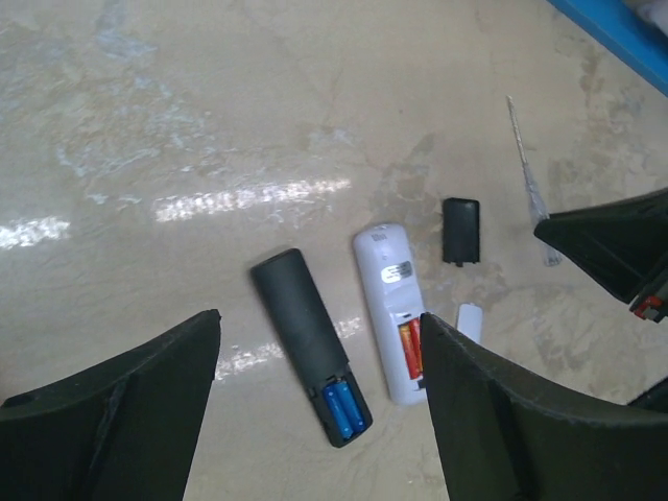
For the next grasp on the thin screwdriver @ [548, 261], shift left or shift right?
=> Right
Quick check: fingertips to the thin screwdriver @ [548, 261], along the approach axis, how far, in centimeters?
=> 18.8 cm
